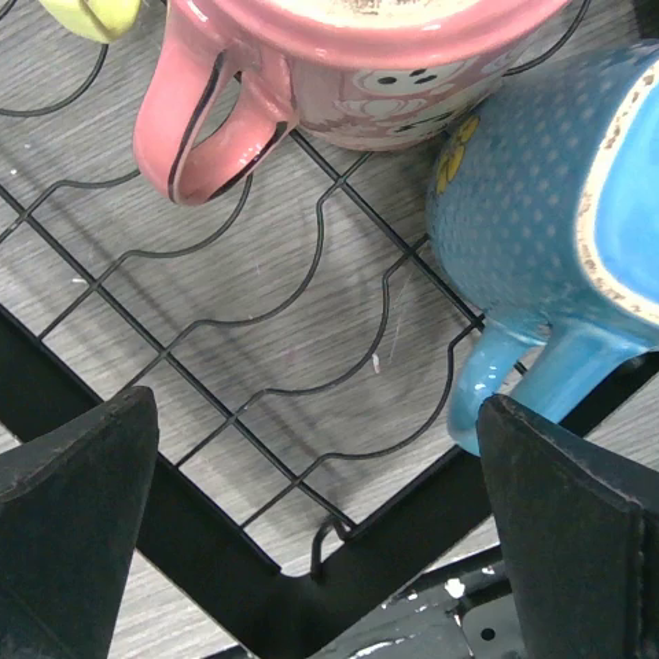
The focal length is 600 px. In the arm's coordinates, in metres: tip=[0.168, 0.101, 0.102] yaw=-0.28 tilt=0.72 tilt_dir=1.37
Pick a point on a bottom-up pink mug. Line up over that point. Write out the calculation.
Bottom-up pink mug: at (367, 76)
Going straight down, the gripper lands at: (336, 345)
Gap right in the picture ≈ 0.012 m
Gap up in the picture ≈ 0.069 m
Picture right, in the arm's axes = (cos(yaw), sin(yaw)) = (cos(-0.28), sin(-0.28)) = (0.961, -0.276)
Picture up, in the arm's axes = (-sin(yaw), cos(yaw)) = (0.276, 0.961)
Move = gap right · picture right + gap up · picture up = 0.012 · (0.961, -0.276) + 0.069 · (0.276, 0.961) = (0.031, 0.063) m
New position = tip + move = (0.168, 0.101) + (0.031, 0.063) = (0.199, 0.164) m
Length of the move = √(0.031² + 0.063²) = 0.070 m
Lined up to begin with (within 0.02 m)? 0.070 ≥ 0.02, so no
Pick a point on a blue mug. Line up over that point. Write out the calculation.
Blue mug: at (658, 181)
Going straight down, the gripper lands at: (336, 345)
Gap right in the picture ≈ 0.063 m
Gap up in the picture ≈ 0.051 m
Picture right, in the arm's axes = (cos(yaw), sin(yaw)) = (cos(-0.28), sin(-0.28)) = (0.961, -0.276)
Picture up, in the arm's axes = (-sin(yaw), cos(yaw)) = (0.276, 0.961)
Move = gap right · picture right + gap up · picture up = 0.063 · (0.961, -0.276) + 0.051 · (0.276, 0.961) = (0.075, 0.032) m
New position = tip + move = (0.168, 0.101) + (0.075, 0.032) = (0.243, 0.133) m
Length of the move = √(0.075² + 0.032²) = 0.082 m
Lined up to begin with (within 0.02 m)? 0.082 ≥ 0.02, so no
